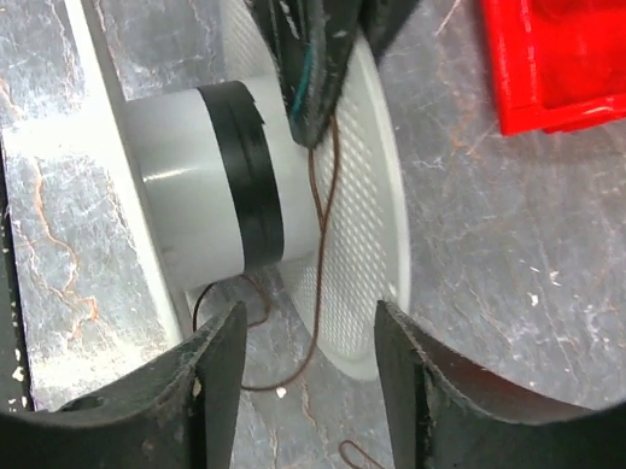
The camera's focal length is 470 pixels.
- In which direction and by how much should the end effector translate sideways to align with the glossy red plastic bin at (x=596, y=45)?
- right by 22.6 centimetres
- By how much should the gripper move forward to bring its tips level with the glossy red plastic bin?
- 27.7 centimetres
